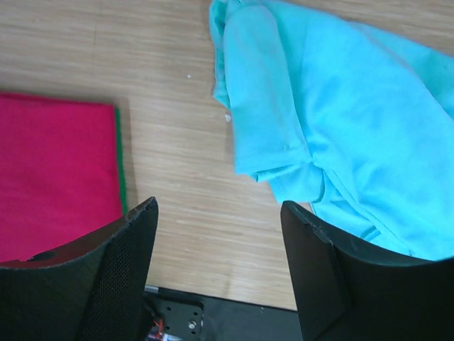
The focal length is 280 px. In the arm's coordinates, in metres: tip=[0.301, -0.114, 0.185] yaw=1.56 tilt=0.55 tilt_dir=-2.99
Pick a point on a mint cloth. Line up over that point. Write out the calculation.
Mint cloth: at (341, 104)
Going straight down, the gripper lands at: (236, 143)
Offset right in the picture ≈ 0.103 m
Offset up in the picture ≈ 0.039 m
Picture right, in the arm's axes = (cos(yaw), sin(yaw)) = (cos(1.56), sin(1.56)) = (0.011, 1.000)
Picture up, in the arm's axes = (-sin(yaw), cos(yaw)) = (-1.000, 0.011)
Move = offset right × picture right + offset up × picture up = 0.103 × (0.011, 1.000) + 0.039 × (-1.000, 0.011) = (-0.038, 0.103) m
New position = tip + move = (0.301, -0.114) + (-0.038, 0.103) = (0.263, -0.011) m
Distance to move = √((-0.038)² + 0.103²) = 0.110 m
Lined up already (within 0.02 m)? 0.110 ≥ 0.02, so no
